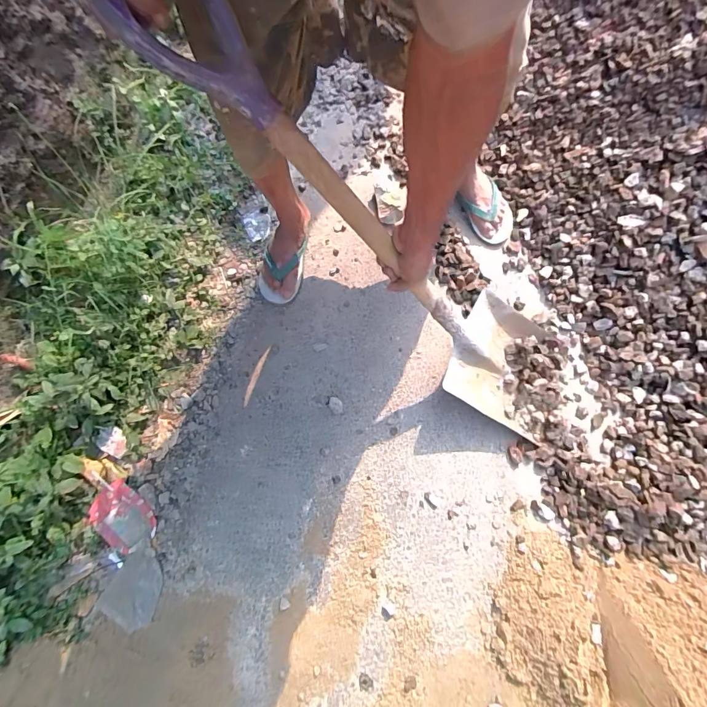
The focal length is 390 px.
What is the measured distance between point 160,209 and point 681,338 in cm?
123.8

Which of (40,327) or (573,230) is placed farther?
(573,230)

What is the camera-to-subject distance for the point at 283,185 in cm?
76.1

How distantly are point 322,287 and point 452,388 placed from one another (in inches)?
15.46

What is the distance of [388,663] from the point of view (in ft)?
2.36

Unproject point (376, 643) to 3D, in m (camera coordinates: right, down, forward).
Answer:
(0.043, 0.544, 0.729)

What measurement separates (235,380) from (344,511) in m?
0.37

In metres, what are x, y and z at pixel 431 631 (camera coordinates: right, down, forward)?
(0.149, 0.526, 0.738)

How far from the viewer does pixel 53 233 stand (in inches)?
32.44

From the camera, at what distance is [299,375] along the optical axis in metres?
0.88

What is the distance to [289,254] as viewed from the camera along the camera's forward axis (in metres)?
0.90

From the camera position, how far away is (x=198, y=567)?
0.77 meters

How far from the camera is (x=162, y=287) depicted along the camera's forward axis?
3.035ft

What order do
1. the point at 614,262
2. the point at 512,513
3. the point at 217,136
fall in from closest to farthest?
the point at 512,513, the point at 614,262, the point at 217,136

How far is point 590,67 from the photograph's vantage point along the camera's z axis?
89.9cm

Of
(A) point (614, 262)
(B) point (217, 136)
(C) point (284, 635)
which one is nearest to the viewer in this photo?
(C) point (284, 635)

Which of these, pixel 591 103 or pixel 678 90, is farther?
pixel 591 103

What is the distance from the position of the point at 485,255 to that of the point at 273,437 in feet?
2.17

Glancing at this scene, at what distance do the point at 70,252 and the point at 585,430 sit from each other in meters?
1.19

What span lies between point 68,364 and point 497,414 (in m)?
0.93

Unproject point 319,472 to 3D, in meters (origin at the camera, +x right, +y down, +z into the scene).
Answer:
(-0.070, 0.248, 0.813)

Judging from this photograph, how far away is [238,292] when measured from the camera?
968mm

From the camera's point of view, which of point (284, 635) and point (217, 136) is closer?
point (284, 635)
